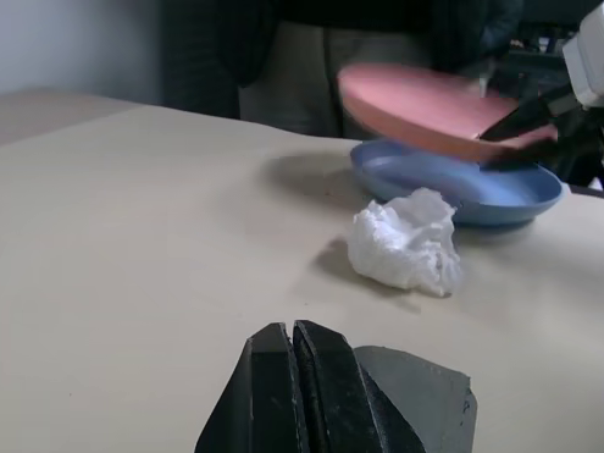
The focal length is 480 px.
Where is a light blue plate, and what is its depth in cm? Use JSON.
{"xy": [459, 183], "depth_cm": 46.7}
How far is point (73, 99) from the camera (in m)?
0.758
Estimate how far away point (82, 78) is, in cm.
83.6
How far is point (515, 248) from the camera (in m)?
0.356
